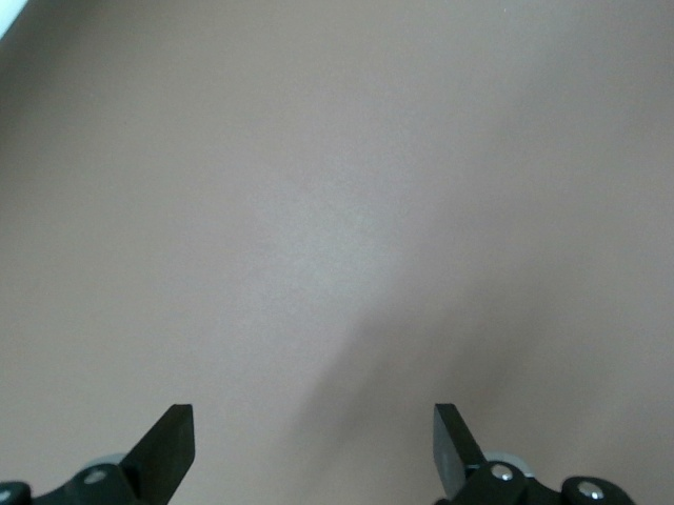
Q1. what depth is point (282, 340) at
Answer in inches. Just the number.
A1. 12.4

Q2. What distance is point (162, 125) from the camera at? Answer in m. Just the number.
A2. 0.331

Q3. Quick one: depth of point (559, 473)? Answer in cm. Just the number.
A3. 29.6

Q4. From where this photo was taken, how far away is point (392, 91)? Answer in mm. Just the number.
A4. 319

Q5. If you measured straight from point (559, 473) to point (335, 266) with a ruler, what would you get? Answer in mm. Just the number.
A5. 225

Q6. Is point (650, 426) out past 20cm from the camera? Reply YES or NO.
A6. YES

